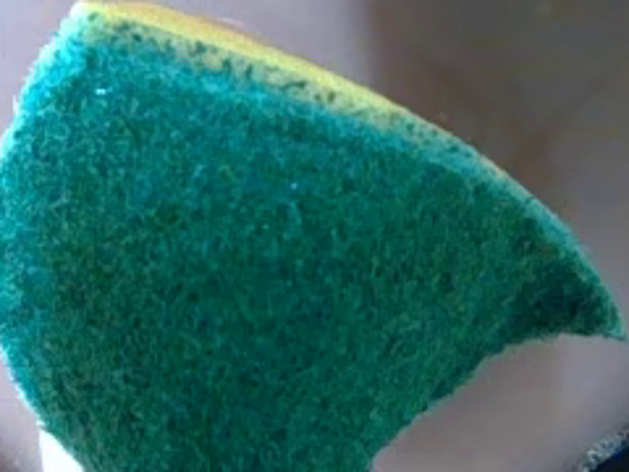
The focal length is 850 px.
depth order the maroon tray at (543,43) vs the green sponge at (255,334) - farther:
The maroon tray.
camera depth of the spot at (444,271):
7 cm.
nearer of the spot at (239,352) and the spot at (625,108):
The spot at (239,352).
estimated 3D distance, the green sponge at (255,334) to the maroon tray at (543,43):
13 cm.
